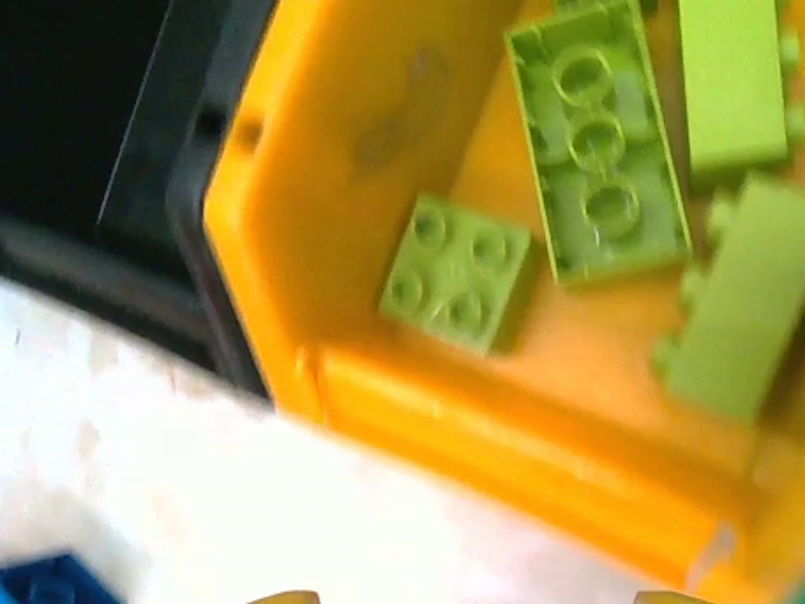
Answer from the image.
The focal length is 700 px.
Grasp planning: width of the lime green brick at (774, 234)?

Looks like 2.4 centimetres.

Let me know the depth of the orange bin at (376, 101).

Roughly 14.5 centimetres.

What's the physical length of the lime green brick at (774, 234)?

Estimated 4.7 centimetres.

